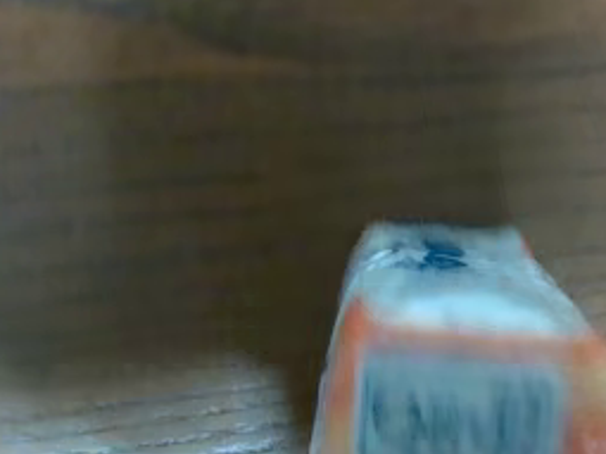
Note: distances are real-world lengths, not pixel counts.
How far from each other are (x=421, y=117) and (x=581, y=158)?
27 millimetres

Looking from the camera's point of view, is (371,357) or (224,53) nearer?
(371,357)

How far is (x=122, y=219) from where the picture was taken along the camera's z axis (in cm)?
11.7

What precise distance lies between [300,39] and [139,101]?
2.5cm

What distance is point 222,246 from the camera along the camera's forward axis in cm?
11.8

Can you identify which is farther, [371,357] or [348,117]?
[348,117]

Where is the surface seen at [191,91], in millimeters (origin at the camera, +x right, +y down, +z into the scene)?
(-15, -19, 115)

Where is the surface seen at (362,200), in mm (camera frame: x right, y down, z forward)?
(9, -4, 118)

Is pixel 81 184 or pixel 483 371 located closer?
pixel 483 371

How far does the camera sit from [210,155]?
0.116m

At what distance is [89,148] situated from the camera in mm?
115

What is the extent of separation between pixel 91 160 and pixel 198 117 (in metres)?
0.016

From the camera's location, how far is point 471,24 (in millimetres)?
116

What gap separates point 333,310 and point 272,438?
2.2 cm

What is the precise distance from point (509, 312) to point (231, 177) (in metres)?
0.060

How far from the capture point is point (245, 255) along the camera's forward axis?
0.387 ft

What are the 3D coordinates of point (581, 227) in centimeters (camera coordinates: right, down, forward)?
(4.5, 0.0, 12.0)

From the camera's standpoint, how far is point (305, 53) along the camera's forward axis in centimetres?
11.5

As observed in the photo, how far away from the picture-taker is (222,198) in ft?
0.384

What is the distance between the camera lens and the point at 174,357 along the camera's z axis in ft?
0.391
